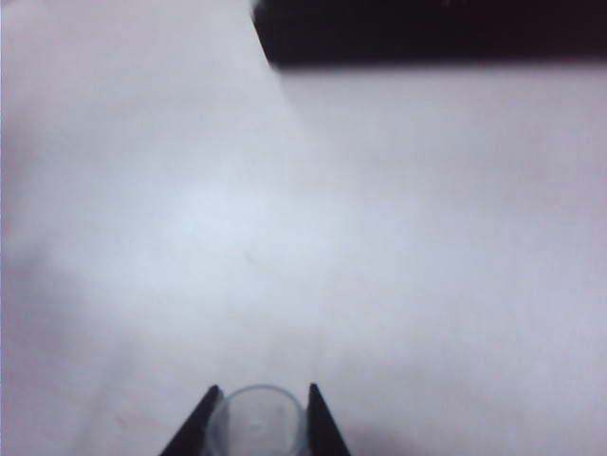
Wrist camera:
Q1. Is point (x=188, y=406) less than 30 cm from the camera?
A1. Yep.

Q2. How far off is point (x=188, y=406) from point (x=231, y=80)? No need to be exact. Tell me briefly.
A2. ~14 cm

Q3. is the camera less than 9.2 cm away from point (x=231, y=80)
A3. Nope.

Q4. What is the distance between the camera and point (x=257, y=189)? No need to be exact. Answer in a sentence.
A4. I'd estimate 16 cm.

Q5. What is the range offset of point (x=320, y=127) behind point (x=452, y=183)? No need to be exact. Answer in a sentence.
A5. It's 3 cm deeper.

Q6. Is point (x=59, y=325) less than 8 cm from the camera?
A6. Nope.

Q7. Could you estimate how far point (x=4, y=256) is from the camera? No need to be exact. Tell me briefly.
A7. Roughly 19 cm.

Q8. Let me check the distance from point (x=59, y=325) to point (x=4, y=256). No need to be exact. Tell me briefly.
A8. Looks like 5 cm.

